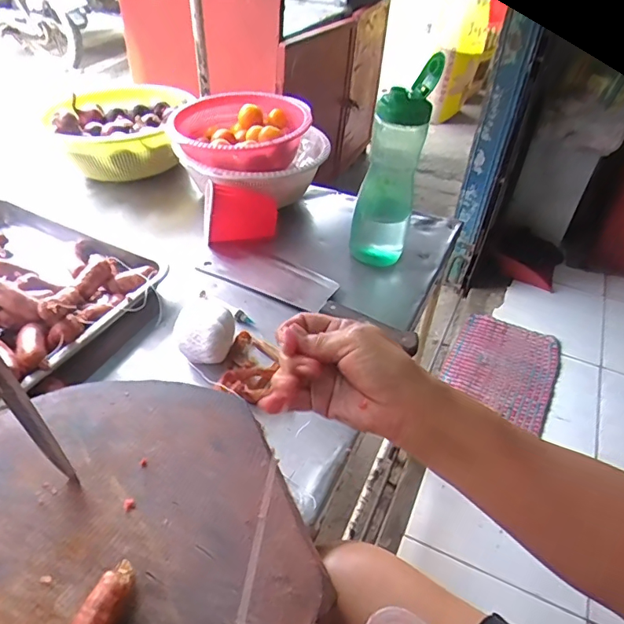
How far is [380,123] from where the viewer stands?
66.9cm

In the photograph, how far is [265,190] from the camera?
800mm

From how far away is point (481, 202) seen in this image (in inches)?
65.89

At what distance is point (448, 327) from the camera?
73.58 inches

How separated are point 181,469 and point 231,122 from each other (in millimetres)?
699

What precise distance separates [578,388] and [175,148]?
1.37m

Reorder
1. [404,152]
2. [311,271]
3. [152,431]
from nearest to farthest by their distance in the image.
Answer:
[152,431]
[404,152]
[311,271]

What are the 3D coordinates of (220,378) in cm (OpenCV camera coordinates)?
(-10.8, 7.8, 58.1)

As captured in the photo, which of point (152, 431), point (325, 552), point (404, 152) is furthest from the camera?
point (404, 152)

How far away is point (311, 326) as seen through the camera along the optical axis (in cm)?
39.3

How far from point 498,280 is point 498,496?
1630mm

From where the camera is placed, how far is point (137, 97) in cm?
104.9

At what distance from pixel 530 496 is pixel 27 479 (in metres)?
0.39

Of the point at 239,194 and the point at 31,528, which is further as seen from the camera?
the point at 239,194

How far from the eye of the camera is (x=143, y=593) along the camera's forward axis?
0.34 metres

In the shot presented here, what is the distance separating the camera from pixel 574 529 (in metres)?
0.35

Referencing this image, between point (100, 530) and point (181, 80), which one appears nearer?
point (100, 530)

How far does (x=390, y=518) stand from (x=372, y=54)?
193.8cm

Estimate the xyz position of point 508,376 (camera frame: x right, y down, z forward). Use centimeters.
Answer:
(60.4, 19.9, 151.4)

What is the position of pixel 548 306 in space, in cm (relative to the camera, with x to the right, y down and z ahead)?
(85.5, -2.1, 178.6)

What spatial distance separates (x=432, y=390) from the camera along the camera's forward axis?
35.5cm

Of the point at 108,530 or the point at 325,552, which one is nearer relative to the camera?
the point at 108,530

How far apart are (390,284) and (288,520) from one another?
17.90 inches
